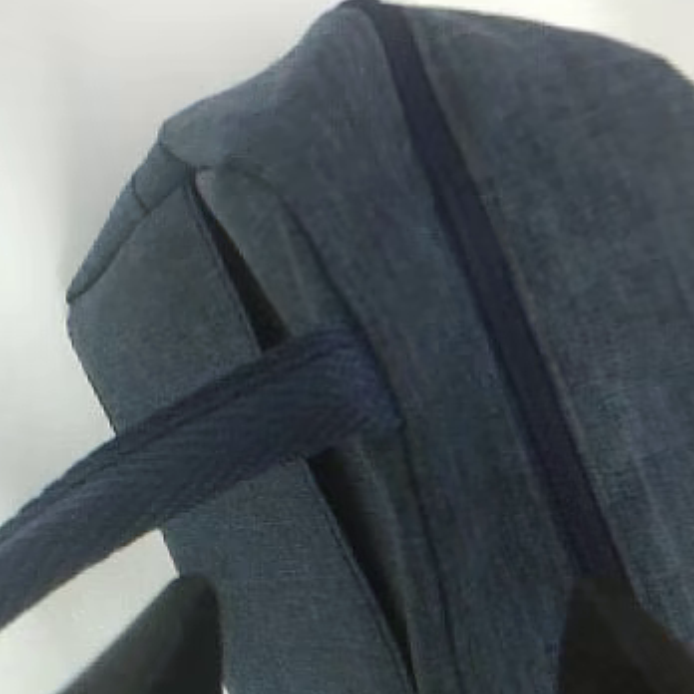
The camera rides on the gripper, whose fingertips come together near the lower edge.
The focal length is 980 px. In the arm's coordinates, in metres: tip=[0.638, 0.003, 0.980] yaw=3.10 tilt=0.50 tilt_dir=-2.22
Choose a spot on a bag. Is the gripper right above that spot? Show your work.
Bag: at (549, 597)
Spot straight below the gripper: (188, 511)
Gap right in the picture ≈ 0.043 m
Gap up in the picture ≈ 0.001 m
Picture right, in the arm's axes = (cos(yaw), sin(yaw)) = (cos(3.10), sin(3.10)) = (-0.999, 0.042)
Picture up, in the arm's axes = (-sin(yaw), cos(yaw)) = (-0.042, -0.999)
Move = gap right × picture right + gap up × picture up = 0.043 × (-0.999, 0.042) + 0.001 × (-0.042, -0.999) = (-0.043, 0.001) m
Goal = tip + move = (0.638, 0.003) + (-0.043, 0.001) = (0.595, 0.004) m
Distance to move = √((-0.043)² + 0.001²) = 0.043 m
Lined up (within 0.02 m)? 0.043 ≥ 0.02, so no
